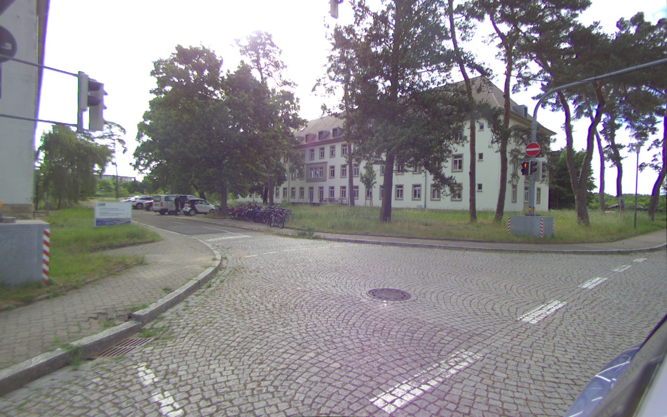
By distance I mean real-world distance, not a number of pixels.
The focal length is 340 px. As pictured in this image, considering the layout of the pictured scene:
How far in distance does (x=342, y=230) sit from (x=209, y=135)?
13.3m

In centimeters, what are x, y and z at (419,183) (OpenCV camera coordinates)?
(1231, -277, 4709)

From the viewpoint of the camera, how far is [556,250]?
40.7 feet

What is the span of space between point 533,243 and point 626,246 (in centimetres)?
343

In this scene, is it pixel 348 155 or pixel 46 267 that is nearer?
pixel 46 267

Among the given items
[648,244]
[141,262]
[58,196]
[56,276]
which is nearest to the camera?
[56,276]

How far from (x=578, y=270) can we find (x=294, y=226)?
13.0 m

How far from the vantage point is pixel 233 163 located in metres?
26.7

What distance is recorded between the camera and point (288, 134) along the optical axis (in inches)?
2543

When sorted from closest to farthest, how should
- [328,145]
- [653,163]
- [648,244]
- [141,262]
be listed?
1. [141,262]
2. [648,244]
3. [328,145]
4. [653,163]

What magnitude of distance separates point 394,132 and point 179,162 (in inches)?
626

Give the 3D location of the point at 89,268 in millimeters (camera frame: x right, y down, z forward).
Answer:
(-4385, 1128, 6318)

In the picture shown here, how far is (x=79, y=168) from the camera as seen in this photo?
1143 inches

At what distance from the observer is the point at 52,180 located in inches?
1088

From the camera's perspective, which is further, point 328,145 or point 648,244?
point 328,145

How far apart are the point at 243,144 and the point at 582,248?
25.2 metres

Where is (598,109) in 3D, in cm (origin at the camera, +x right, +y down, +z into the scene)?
(1290, -438, 1649)

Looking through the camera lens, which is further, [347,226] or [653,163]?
[653,163]

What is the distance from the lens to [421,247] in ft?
40.2

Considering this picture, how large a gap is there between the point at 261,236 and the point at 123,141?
76823mm

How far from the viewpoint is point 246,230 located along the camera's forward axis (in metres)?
16.9

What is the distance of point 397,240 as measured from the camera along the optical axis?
13.3m

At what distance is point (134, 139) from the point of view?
5052 centimetres
